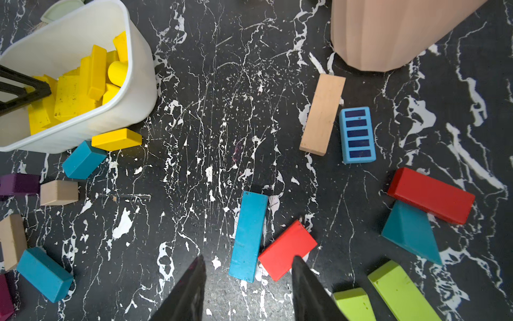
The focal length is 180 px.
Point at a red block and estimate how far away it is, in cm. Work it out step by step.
Location: (285, 249)
Endpoints: (265, 269), (308, 231)
Apparent size = √((308 - 265)² + (269 - 231)²) = 57 px
Real size ≈ 6.0 cm
Depth = focal length · real size / apparent size = 180 · 6.0 / 57 = 18.9 cm
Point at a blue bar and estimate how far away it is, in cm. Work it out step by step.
Location: (248, 236)
Endpoints: (236, 234), (261, 239)
Apparent size = √((261 - 236)² + (239 - 234)²) = 25 px
Real size ≈ 2.9 cm
Depth = focal length · real size / apparent size = 180 · 2.9 / 25 = 20.9 cm
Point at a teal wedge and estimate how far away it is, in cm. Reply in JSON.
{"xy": [410, 233], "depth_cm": 16.2}
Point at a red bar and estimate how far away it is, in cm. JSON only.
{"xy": [431, 195], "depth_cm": 17.4}
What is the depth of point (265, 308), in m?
0.202
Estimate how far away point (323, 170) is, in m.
0.213
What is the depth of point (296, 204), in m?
0.213
